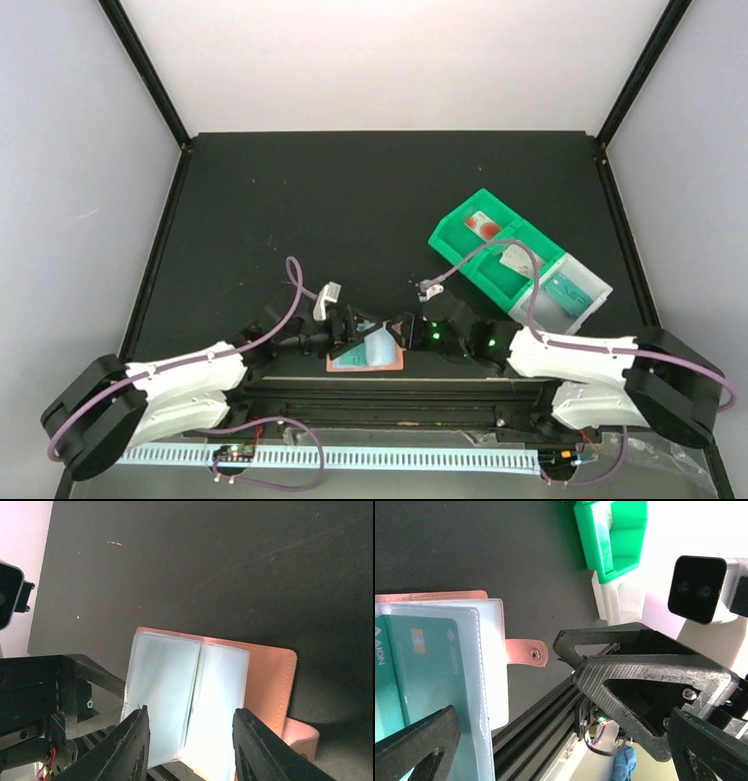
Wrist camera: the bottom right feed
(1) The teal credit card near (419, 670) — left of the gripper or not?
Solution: yes
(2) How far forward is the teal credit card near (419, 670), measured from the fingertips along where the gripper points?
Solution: 1.1cm
